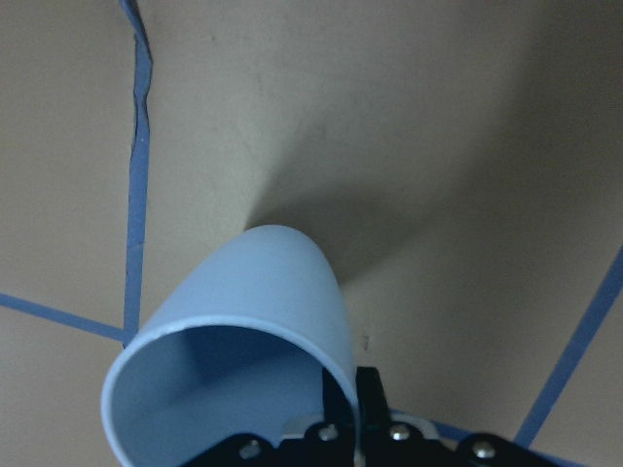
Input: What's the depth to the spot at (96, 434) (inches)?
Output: Estimated at 12.5 inches.
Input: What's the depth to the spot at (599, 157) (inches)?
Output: Estimated at 7.7 inches.
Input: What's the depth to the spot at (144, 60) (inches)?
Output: Estimated at 8.3 inches.
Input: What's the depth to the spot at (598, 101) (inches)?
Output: Estimated at 7.3 inches.
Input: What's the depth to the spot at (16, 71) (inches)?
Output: Estimated at 8.8 inches.
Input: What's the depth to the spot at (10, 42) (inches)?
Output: Estimated at 8.6 inches.
